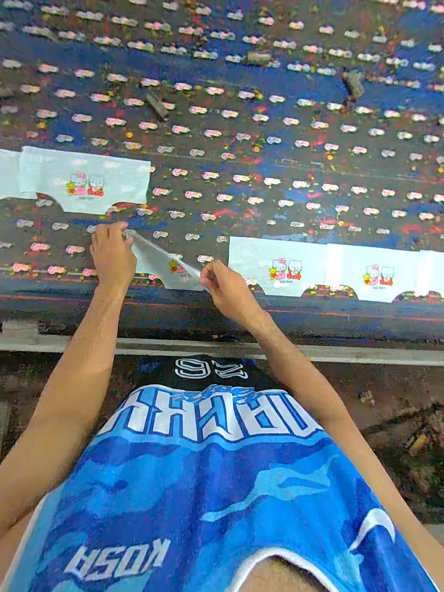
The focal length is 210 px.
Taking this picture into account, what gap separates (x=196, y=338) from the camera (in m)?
0.50

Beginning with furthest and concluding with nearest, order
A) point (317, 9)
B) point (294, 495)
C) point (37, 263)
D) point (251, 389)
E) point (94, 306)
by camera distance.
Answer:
point (317, 9), point (37, 263), point (94, 306), point (251, 389), point (294, 495)

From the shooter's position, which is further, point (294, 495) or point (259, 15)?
point (259, 15)

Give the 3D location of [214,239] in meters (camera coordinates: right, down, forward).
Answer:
(-0.018, -0.139, 0.517)

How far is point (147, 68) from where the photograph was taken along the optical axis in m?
0.50

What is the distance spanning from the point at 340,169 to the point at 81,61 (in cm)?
67.5

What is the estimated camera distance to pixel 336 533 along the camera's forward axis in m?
0.17

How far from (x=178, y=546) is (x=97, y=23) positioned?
0.92 meters

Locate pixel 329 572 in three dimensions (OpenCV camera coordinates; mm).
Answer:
(72, 186, 142)

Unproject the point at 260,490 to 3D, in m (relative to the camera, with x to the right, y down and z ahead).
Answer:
(0.033, 0.168, 0.183)

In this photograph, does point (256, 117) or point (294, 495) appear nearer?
point (294, 495)

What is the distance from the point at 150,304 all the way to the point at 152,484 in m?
0.37

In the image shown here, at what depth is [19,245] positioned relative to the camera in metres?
0.48

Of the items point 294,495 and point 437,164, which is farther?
point 437,164

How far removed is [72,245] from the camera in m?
0.49

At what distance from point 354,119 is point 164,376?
779 millimetres

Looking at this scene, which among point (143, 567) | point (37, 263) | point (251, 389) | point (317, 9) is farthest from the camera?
point (317, 9)

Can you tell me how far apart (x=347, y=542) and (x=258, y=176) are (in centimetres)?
60.5

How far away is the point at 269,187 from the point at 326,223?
17.2cm

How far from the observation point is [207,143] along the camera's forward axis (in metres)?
0.52

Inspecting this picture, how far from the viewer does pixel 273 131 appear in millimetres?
529

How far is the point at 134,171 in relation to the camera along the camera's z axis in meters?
0.50

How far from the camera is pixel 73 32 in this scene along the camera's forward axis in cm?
49.1
